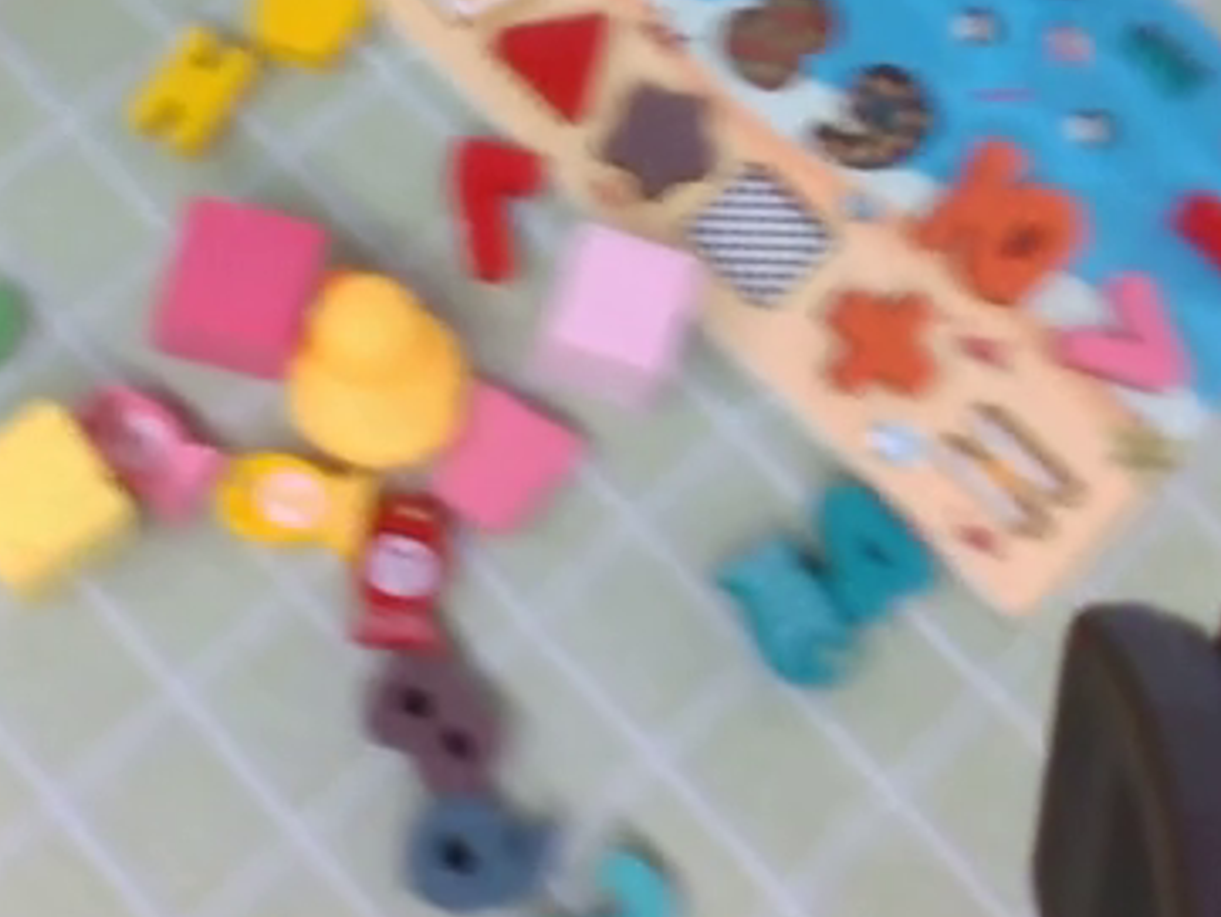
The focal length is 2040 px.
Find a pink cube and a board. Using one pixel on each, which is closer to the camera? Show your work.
Pink cube: pixel (245, 265), depth ~ 52.7 cm
Board: pixel (1006, 221), depth ~ 58.9 cm
Depths: 52.7 < 58.9
Answer: pink cube
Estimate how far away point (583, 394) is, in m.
0.563
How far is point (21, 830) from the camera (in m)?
0.507
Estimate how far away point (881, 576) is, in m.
0.545
